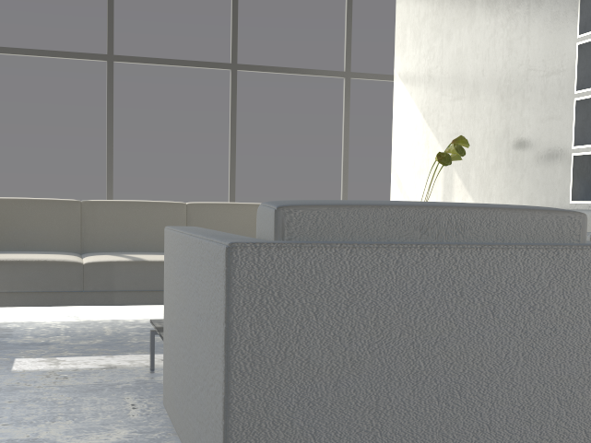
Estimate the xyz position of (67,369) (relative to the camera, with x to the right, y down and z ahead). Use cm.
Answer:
(-87, 57, 313)

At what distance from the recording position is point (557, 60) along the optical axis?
12.9 feet

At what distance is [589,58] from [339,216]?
2874 millimetres

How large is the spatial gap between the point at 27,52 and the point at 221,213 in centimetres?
253

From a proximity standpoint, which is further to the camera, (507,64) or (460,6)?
(460,6)

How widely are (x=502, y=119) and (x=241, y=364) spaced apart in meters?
3.50

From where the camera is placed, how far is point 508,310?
4.34 ft

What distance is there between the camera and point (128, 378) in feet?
9.80

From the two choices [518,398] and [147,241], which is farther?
[147,241]

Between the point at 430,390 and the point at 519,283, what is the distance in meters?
0.23

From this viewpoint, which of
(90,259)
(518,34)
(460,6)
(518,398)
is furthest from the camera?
(460,6)

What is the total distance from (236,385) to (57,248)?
3.41m

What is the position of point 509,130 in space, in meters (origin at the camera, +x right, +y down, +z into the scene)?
(1.13, -0.48, 4.33)

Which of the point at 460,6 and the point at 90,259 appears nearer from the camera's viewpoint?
the point at 90,259

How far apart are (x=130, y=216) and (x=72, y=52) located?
2308 mm

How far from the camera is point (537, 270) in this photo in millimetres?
1335

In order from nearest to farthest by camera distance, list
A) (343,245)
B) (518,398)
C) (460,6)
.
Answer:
(343,245) → (518,398) → (460,6)

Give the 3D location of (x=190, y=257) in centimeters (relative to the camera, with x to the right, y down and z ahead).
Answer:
(-20, 7, 154)

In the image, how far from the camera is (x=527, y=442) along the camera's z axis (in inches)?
52.7

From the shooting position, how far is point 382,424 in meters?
1.27

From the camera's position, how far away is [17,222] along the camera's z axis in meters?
4.34

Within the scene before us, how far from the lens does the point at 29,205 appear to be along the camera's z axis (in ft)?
14.3

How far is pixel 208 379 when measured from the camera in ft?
4.37
